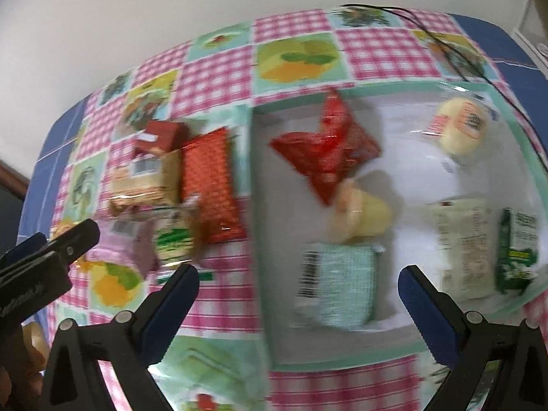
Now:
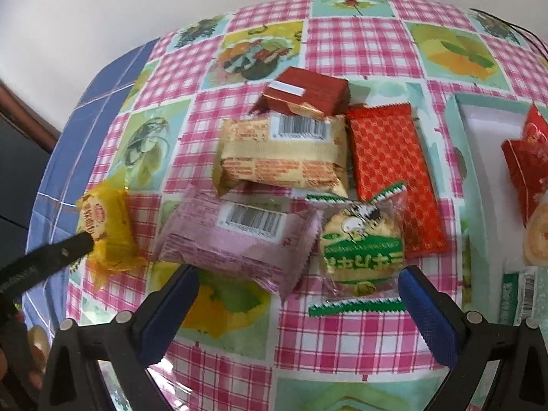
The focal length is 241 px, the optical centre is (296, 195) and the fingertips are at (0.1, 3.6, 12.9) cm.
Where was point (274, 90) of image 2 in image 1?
[140, 141]
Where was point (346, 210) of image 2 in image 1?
[163, 215]
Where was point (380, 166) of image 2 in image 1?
[196, 181]
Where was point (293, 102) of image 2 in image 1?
[147, 147]
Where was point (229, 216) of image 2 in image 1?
[111, 227]
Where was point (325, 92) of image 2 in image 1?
[165, 136]
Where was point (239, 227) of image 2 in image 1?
[115, 233]
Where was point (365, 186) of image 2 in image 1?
[184, 197]
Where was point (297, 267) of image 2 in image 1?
[149, 254]
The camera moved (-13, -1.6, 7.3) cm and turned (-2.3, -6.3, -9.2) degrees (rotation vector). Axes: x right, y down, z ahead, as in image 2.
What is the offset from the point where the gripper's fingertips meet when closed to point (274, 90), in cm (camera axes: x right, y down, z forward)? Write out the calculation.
Same point in image 1: (140, 141)
Lens distortion: too large to triangulate
Depth ~ 18.6 cm
Right of the camera ~ -1.8 cm
Down from the camera ~ -8.7 cm
From the fingertips = (right, down, depth) - fingertips = (-1.8, -8.7, 18.6) - (0.1, 3.6, 12.9) = (-1.9, -12.3, 5.7) cm
Between the fingers? no
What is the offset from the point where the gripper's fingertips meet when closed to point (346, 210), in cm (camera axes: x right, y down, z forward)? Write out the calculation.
Same point in image 1: (163, 215)
Lens distortion: too large to triangulate
Depth ~ 13.7 cm
Right of the camera = (x - centre x) * depth / focal length = (346 - 296) * 13.7 / 241 = 2.8 cm
Down from the camera = (y - centre y) * depth / focal length = (210 - 195) * 13.7 / 241 = 0.9 cm
From the fingertips = (right, down, depth) - fingertips = (2.8, 0.9, 13.7) - (0.1, 3.6, 12.9) = (2.7, -2.7, 0.8) cm
Between the fingers? no
